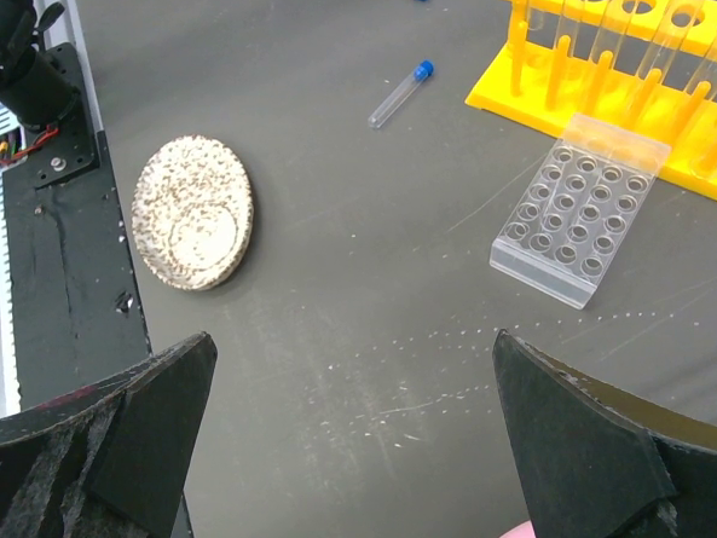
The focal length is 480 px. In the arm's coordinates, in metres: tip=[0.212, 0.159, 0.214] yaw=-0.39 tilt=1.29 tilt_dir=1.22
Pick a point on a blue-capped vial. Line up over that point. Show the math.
Blue-capped vial: at (422, 73)
Where the gripper would land: (398, 428)
Gap right in the image ~ 0.035 m
Gap up in the image ~ 0.318 m
Image right, in the arm's axes = (cos(yaw), sin(yaw)) = (cos(-0.39), sin(-0.39)) = (0.925, -0.380)
Image up, in the arm's axes = (-sin(yaw), cos(yaw)) = (0.380, 0.925)
Move = gap right * image right + gap up * image up = 0.035 * (0.925, -0.380) + 0.318 * (0.380, 0.925) = (0.153, 0.281) m
Target = tip + move = (0.212, 0.159) + (0.153, 0.281) = (0.365, 0.440) m
Length of the move = sqrt(0.153**2 + 0.281**2) = 0.320 m
Lined up to begin with (within 0.02 m)? 0.320 >= 0.02, so no
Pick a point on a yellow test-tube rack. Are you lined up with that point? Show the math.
Yellow test-tube rack: at (532, 85)
Where the gripper would land: (398, 428)
Gap right in the image ~ 0.128 m
Gap up in the image ~ 0.282 m
Image right, in the arm's axes = (cos(yaw), sin(yaw)) = (cos(-0.39), sin(-0.39)) = (0.925, -0.380)
Image up, in the arm's axes = (-sin(yaw), cos(yaw)) = (0.380, 0.925)
Move = gap right * image right + gap up * image up = 0.128 * (0.925, -0.380) + 0.282 * (0.380, 0.925) = (0.226, 0.212) m
Target = tip + move = (0.212, 0.159) + (0.226, 0.212) = (0.438, 0.371) m
Length of the move = sqrt(0.226**2 + 0.212**2) = 0.310 m
Lined up (within 0.02 m)? 0.310 >= 0.02, so no
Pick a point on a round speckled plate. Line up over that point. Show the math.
Round speckled plate: at (191, 209)
Where the gripper would land: (398, 428)
Gap right in the image ~ -0.182 m
Gap up in the image ~ 0.195 m
Image right, in the arm's axes = (cos(yaw), sin(yaw)) = (cos(-0.39), sin(-0.39)) = (0.925, -0.380)
Image up, in the arm's axes = (-sin(yaw), cos(yaw)) = (0.380, 0.925)
Move = gap right * image right + gap up * image up = -0.182 * (0.925, -0.380) + 0.195 * (0.380, 0.925) = (-0.094, 0.250) m
Target = tip + move = (0.212, 0.159) + (-0.094, 0.250) = (0.118, 0.409) m
Length of the move = sqrt((-0.094)**2 + 0.250**2) = 0.267 m
Lined up to begin with (within 0.02 m)? 0.267 >= 0.02, so no
